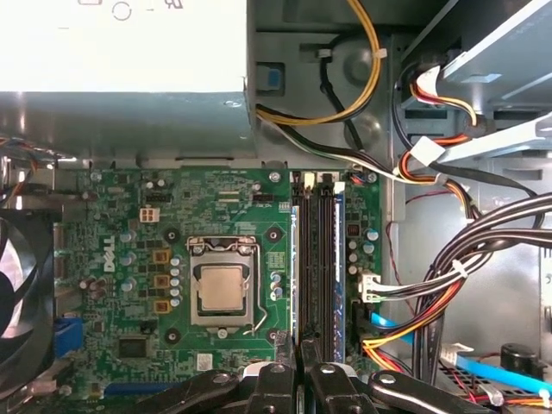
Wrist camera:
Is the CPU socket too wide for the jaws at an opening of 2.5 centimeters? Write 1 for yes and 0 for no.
1
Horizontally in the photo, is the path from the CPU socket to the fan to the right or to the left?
Left.
